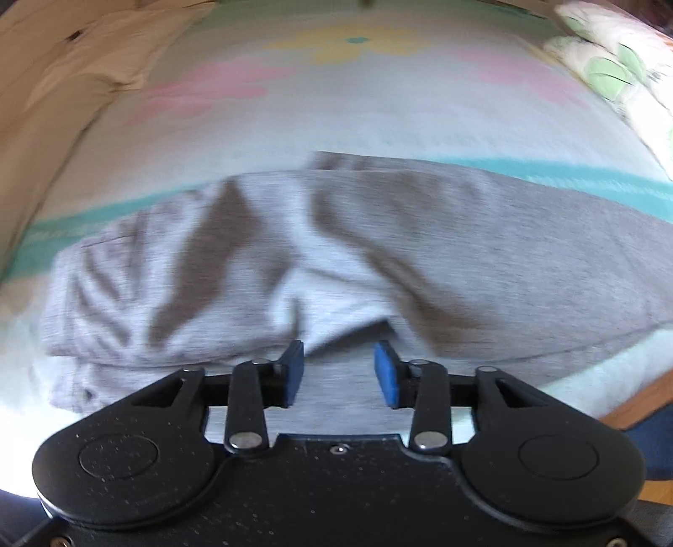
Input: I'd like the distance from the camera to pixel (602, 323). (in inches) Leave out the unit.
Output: 8.4
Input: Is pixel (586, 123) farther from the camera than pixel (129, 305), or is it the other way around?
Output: pixel (586, 123)
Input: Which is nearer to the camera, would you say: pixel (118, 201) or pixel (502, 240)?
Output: pixel (502, 240)
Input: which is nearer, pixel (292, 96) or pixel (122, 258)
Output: pixel (122, 258)
